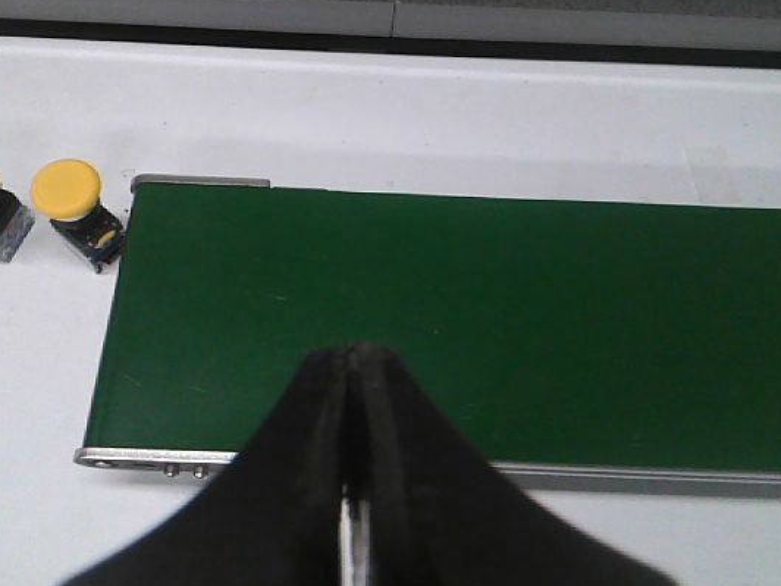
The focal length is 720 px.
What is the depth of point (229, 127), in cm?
51.4
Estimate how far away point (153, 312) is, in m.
0.38
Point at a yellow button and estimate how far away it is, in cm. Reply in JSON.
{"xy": [66, 185], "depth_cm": 40.1}
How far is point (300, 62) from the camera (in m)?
0.54
